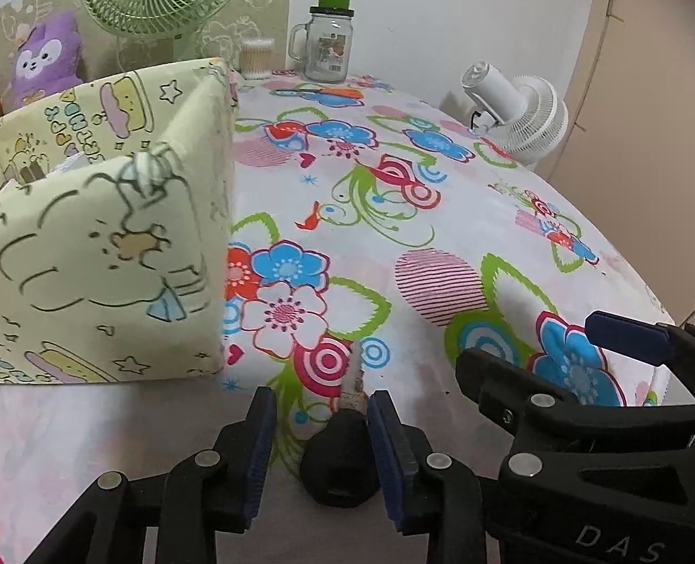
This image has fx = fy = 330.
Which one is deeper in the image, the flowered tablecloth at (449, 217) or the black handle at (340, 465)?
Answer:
The flowered tablecloth sits farther back.
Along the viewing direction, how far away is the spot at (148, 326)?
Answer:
Looks like 8.5 centimeters.
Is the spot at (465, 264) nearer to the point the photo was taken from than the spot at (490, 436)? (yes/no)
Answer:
no
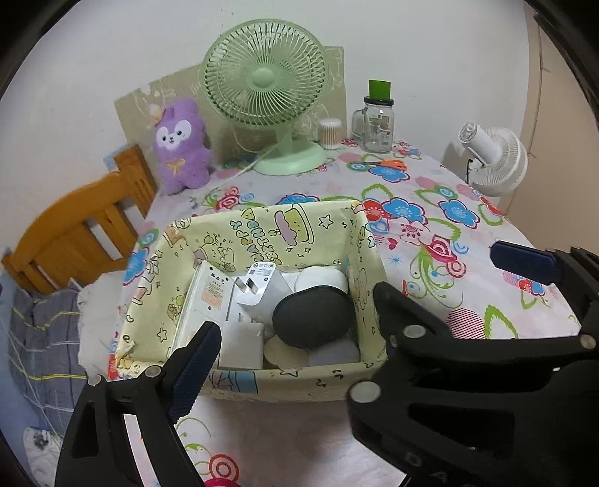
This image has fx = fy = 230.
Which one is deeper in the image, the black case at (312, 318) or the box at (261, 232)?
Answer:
The box sits farther back.
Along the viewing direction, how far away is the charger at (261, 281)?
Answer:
Looks like 19.7 centimeters.
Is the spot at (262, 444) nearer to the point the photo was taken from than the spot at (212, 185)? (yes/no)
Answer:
yes
